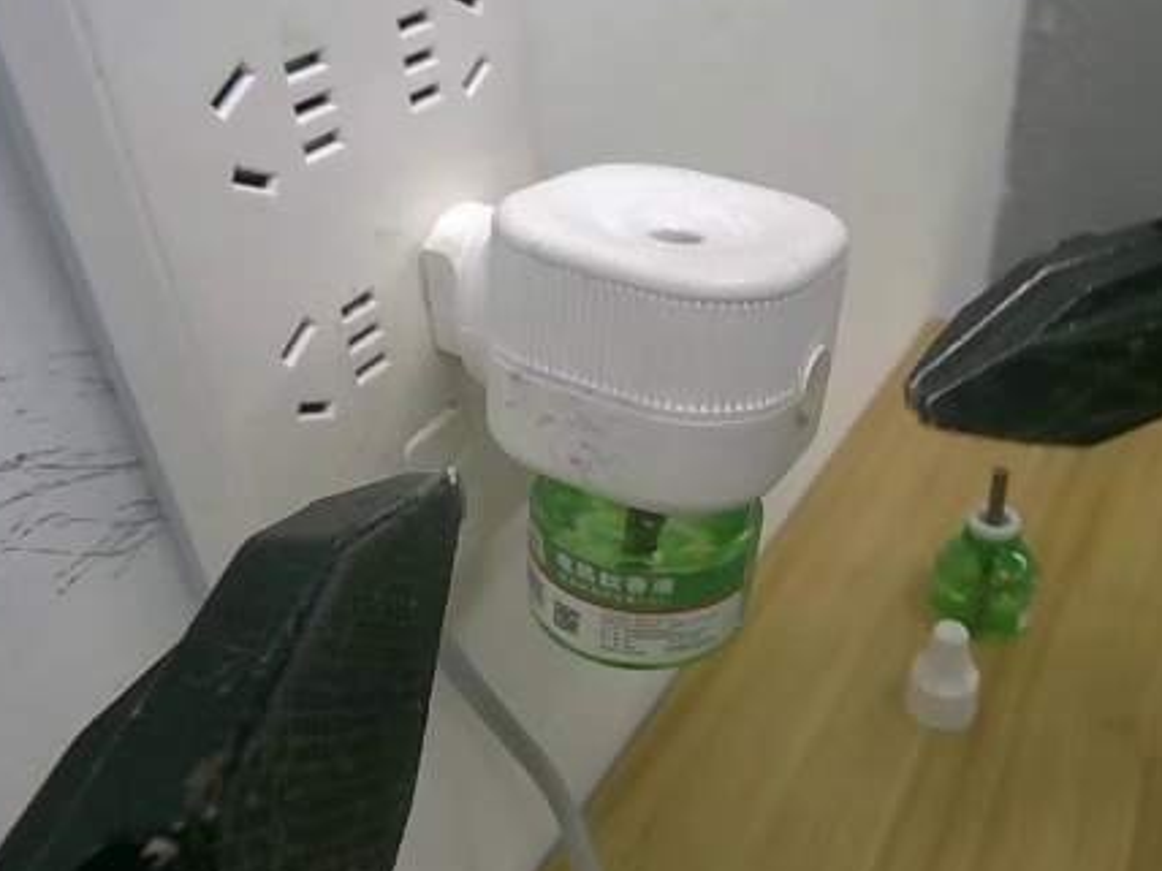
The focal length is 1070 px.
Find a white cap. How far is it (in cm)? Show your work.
Pixel: (943, 685)
Edges: (908, 675), (978, 675)
Apparent size = 978 - 908 = 70 px
Real size ≈ 2.7 cm
Depth = focal length * real size / apparent size = 1070 * 2.7 / 70 = 41.3 cm
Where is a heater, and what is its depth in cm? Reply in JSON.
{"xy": [663, 316], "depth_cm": 15.6}
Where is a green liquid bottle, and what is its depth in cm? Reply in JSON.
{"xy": [642, 557], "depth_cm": 18.6}
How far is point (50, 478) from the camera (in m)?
0.165
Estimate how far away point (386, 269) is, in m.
0.182
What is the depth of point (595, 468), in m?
0.170
